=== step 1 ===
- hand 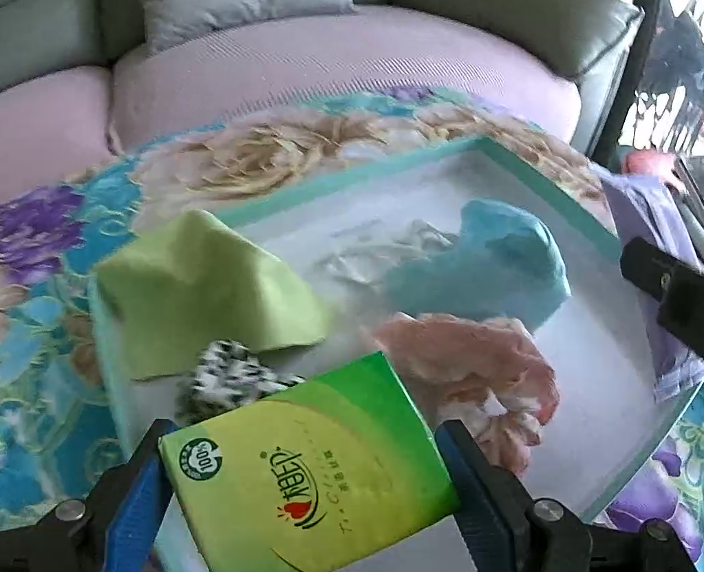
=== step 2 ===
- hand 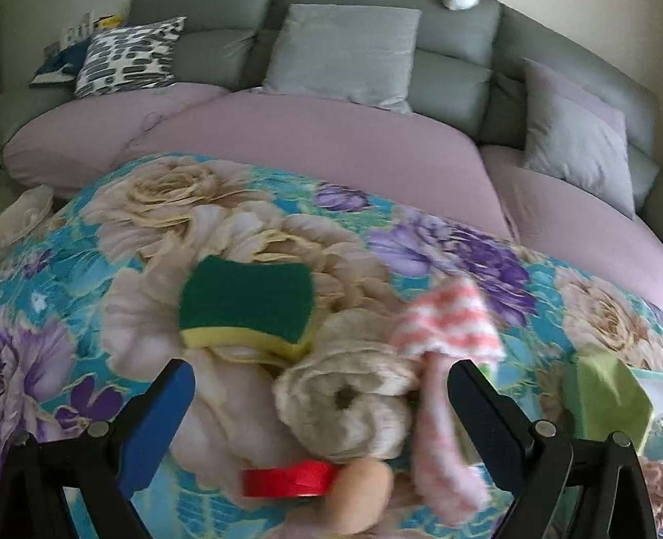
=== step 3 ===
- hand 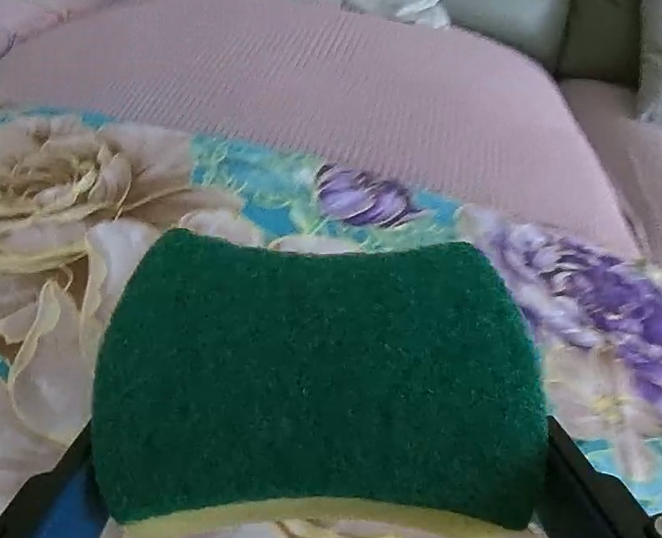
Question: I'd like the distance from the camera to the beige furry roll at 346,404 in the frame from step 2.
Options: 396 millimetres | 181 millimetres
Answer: 181 millimetres

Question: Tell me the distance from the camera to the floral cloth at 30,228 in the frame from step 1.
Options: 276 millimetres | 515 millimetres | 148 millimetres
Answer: 276 millimetres

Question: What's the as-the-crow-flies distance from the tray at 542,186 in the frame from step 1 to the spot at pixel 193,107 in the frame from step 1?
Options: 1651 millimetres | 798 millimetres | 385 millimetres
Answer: 385 millimetres

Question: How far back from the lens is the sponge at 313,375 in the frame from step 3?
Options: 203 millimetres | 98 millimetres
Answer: 98 millimetres

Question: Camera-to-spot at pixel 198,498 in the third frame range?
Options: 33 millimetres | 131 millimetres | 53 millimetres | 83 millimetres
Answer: 83 millimetres

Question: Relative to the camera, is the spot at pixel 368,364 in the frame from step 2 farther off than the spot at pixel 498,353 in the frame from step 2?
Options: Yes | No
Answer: No

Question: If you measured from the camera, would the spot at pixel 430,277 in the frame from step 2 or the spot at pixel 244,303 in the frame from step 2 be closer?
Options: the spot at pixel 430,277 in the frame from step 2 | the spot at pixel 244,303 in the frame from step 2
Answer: the spot at pixel 244,303 in the frame from step 2

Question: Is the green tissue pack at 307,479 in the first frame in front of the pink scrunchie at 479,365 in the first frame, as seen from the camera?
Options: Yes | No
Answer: Yes

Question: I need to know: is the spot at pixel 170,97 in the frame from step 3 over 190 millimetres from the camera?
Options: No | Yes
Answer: Yes

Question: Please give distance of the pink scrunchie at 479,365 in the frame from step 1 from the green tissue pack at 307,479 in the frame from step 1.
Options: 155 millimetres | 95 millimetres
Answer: 95 millimetres

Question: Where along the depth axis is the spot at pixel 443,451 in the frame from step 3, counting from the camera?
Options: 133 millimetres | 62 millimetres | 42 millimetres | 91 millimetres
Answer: 91 millimetres

